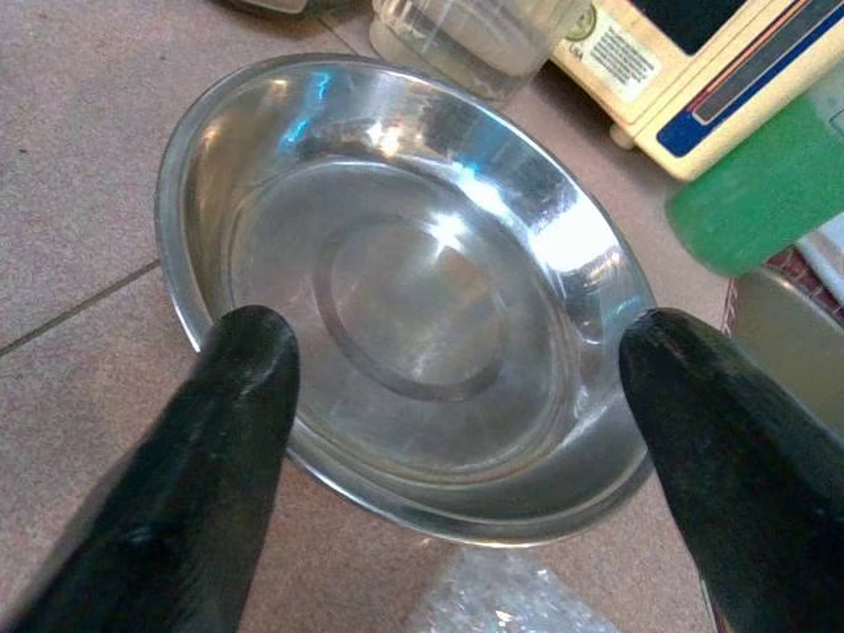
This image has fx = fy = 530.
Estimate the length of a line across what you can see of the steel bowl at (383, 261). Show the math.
Actual span: about 15.4 cm
Endpoints: (220, 81), (607, 509)
Apparent span = sqrt((607 - 220)^2 + (509 - 81)^2) = 577 px
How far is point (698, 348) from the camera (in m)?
0.081
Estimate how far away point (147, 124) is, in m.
0.166
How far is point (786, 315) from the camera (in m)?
0.382
